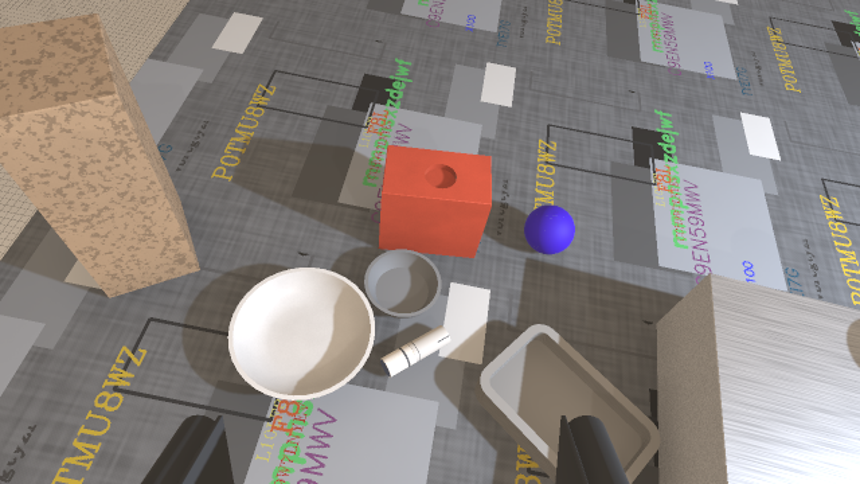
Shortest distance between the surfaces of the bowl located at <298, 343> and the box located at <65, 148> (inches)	2.0
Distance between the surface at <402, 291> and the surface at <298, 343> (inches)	3.3
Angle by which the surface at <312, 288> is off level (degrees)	42
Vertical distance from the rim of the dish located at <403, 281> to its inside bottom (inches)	0.5
